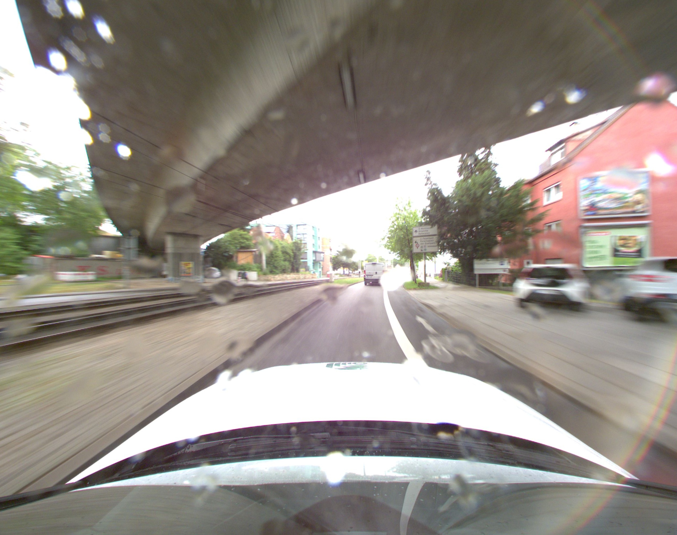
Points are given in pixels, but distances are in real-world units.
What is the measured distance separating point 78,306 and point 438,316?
14580 mm

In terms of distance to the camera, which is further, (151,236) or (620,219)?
(151,236)

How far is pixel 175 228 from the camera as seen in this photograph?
1158 inches

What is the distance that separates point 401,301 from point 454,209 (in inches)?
436

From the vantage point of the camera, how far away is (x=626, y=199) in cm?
1640

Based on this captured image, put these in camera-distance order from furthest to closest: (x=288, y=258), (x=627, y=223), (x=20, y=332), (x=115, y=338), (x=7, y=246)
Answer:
(x=288, y=258) > (x=7, y=246) > (x=627, y=223) > (x=20, y=332) > (x=115, y=338)

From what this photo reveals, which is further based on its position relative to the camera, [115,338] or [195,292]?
[195,292]

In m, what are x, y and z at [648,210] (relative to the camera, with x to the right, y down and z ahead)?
(19.47, -3.52, 16.16)

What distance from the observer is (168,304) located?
10690mm

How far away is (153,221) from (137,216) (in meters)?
7.91

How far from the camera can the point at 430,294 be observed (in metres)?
14.0

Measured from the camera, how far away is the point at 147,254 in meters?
55.4

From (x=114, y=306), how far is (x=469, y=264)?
2131cm

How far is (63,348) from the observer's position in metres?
4.85

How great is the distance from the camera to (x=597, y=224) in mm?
16627

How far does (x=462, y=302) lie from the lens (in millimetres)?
9898

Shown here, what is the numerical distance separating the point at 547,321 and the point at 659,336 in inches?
68.3

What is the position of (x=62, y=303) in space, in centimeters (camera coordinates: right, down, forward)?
(-1215, 162, 1097)

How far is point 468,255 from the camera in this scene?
17.6 m

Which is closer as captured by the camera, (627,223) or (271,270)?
(627,223)

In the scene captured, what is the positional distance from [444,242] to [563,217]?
29.1 ft

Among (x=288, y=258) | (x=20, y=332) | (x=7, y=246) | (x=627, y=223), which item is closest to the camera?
(x=20, y=332)

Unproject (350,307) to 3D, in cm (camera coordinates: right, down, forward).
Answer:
(28, 157, 985)
